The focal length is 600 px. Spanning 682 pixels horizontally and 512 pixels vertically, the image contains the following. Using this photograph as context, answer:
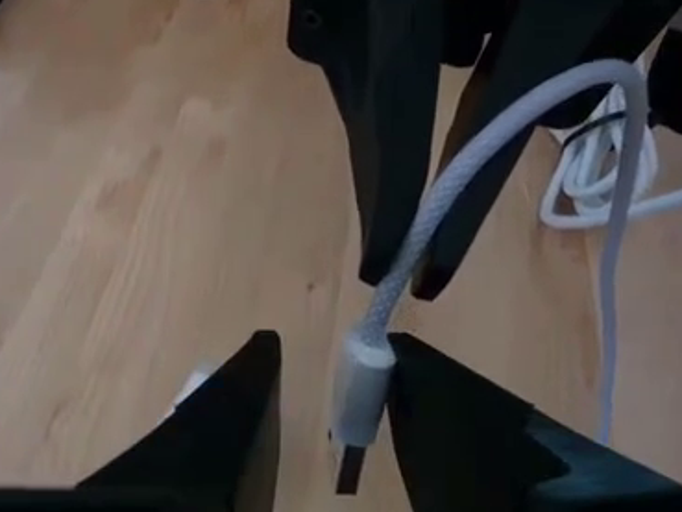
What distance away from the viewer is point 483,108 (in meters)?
0.10

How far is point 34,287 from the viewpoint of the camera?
0.32 meters

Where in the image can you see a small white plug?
[359, 390]

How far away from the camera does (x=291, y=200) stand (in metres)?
0.36

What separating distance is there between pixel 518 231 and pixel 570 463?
0.30 meters

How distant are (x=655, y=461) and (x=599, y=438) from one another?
0.02 meters

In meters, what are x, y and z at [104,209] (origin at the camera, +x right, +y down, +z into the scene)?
(-0.148, -0.029, 0.359)

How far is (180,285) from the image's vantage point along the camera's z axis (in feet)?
1.07

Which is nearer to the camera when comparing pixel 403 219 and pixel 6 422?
pixel 403 219

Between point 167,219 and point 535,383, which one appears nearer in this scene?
point 535,383

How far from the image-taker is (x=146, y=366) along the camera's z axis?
29.6 centimetres

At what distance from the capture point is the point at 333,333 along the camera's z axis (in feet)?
1.01

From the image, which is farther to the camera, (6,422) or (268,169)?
(268,169)

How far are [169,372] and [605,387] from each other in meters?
0.21

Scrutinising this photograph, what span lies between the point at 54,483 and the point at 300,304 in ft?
0.48

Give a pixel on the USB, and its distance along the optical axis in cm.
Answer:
[453, 193], 9.5 cm

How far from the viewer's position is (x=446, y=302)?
0.32 meters

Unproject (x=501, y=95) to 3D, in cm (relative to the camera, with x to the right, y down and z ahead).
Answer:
(2.6, -2.7, 10.3)

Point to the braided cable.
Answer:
(416, 235)

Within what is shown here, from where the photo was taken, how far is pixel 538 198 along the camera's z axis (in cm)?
36.6
